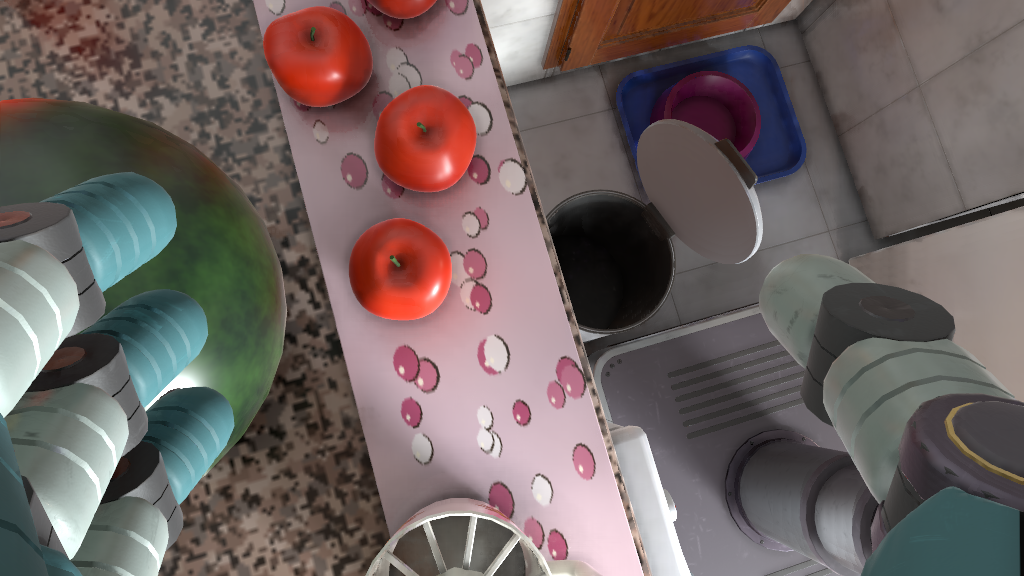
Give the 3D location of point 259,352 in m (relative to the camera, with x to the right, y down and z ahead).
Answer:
(-0.138, 0.035, 0.350)

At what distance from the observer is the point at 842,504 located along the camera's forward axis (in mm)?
832

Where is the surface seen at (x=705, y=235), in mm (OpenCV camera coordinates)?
(304, -82, 1005)

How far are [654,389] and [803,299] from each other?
0.968 meters

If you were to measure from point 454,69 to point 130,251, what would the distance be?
0.390 m

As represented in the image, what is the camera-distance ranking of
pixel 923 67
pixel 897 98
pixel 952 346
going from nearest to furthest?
pixel 952 346 → pixel 923 67 → pixel 897 98

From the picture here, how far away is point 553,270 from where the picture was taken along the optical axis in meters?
0.502

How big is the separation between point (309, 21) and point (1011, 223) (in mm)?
1109

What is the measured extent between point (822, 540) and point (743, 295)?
67.1 cm

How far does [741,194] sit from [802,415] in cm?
49.2

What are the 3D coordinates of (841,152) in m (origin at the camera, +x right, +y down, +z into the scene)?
(0.784, -0.322, 1.522)

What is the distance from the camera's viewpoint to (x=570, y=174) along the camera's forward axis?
1455 millimetres

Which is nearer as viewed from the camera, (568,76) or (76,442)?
(76,442)

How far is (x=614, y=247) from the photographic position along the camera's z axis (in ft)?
4.465

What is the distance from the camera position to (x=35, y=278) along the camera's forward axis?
0.129 m

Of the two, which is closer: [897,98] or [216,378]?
[216,378]

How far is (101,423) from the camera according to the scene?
0.148 meters

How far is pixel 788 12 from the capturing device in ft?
4.951

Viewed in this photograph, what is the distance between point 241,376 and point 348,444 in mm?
148

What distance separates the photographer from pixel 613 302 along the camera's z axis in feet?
4.579

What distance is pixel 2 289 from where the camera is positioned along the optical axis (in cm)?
12.0

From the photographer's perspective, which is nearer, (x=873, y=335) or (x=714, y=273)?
(x=873, y=335)

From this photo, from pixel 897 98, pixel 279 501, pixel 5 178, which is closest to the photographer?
pixel 5 178
